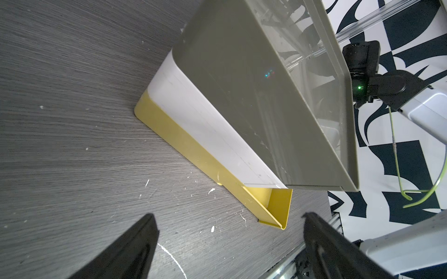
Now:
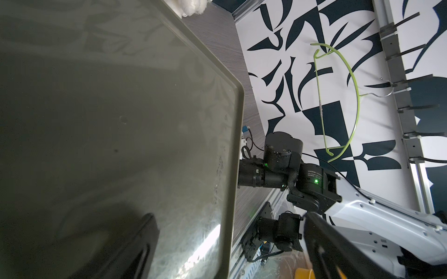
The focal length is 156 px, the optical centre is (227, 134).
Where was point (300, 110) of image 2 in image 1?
[366, 145]
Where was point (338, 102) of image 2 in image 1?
[417, 141]
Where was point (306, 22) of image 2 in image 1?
[377, 65]
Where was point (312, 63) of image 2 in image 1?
hidden
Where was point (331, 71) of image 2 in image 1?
hidden
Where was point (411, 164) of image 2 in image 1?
out of view
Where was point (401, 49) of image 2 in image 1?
out of view
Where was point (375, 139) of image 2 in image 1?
out of view
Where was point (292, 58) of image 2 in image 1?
hidden
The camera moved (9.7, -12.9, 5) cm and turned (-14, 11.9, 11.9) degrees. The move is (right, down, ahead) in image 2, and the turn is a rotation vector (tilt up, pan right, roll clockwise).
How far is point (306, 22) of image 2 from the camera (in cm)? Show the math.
Same point in image 1: (377, 65)
Lens distortion: small, but non-square pixels can throw off triangulation
Estimated depth ~ 59.0 cm
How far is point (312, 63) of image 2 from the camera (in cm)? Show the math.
Same point in image 1: hidden, so can't triangulate
Estimated depth ~ 60.6 cm
